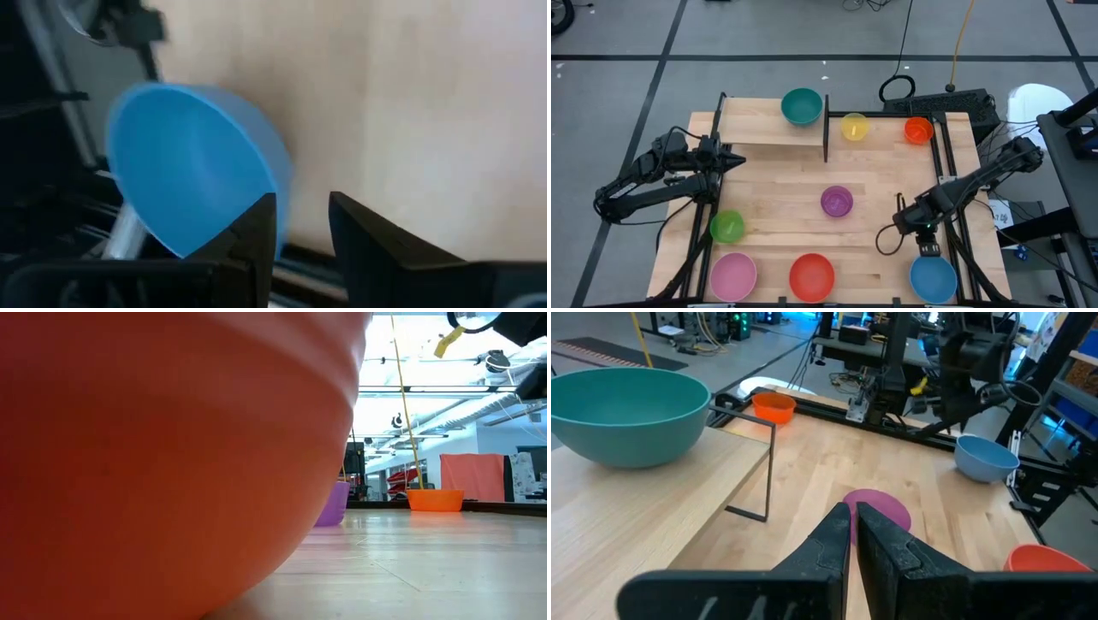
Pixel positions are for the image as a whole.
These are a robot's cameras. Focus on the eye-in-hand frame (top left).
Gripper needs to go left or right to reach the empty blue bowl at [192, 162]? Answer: left
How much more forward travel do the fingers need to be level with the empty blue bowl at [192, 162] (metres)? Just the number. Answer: 0.156
